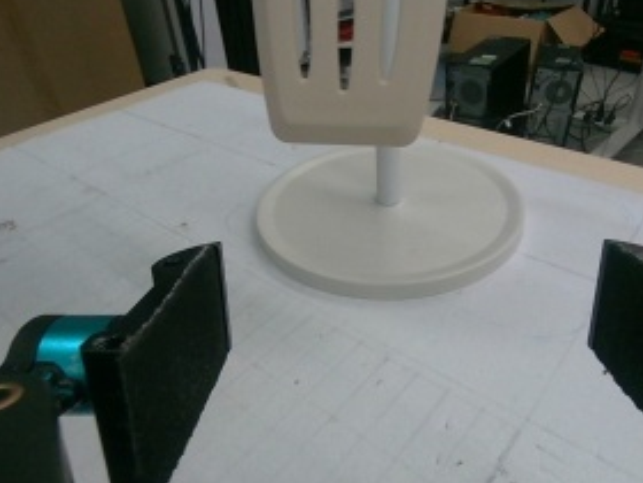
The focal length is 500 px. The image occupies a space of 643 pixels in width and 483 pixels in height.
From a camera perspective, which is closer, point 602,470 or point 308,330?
point 602,470

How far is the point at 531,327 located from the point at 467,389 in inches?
2.44

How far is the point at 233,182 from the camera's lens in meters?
0.467

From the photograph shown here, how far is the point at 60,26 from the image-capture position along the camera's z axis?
181.5 centimetres

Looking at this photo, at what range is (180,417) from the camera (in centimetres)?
8.1

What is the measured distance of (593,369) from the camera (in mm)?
255

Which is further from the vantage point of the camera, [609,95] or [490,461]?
[609,95]

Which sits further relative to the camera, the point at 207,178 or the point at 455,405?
the point at 207,178

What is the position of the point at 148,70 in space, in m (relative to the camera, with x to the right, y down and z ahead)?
(-0.813, -0.809, 2.438)

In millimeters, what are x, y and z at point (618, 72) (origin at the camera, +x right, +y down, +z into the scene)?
(1640, -932, 2642)

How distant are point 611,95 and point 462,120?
964 millimetres

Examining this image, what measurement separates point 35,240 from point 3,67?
5.520 ft

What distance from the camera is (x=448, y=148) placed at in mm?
462

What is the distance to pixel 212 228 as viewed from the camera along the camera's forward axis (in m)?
0.406

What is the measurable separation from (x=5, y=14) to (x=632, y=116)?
2.247 meters

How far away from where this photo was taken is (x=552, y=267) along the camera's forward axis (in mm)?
327

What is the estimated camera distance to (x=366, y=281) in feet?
1.043
